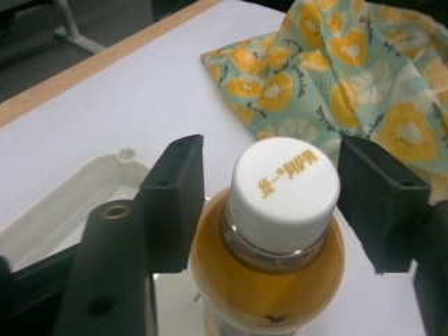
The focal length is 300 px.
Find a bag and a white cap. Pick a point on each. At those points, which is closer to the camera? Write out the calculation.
Bag: at (363, 72), depth: about 26.4 cm
White cap: at (284, 188), depth: about 7.0 cm
Comparison: 7.0 < 26.4
Answer: white cap
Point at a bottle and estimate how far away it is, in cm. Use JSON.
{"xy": [268, 248], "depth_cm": 7.4}
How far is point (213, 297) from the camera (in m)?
0.100
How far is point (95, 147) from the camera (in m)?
0.306
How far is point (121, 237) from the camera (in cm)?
6.5
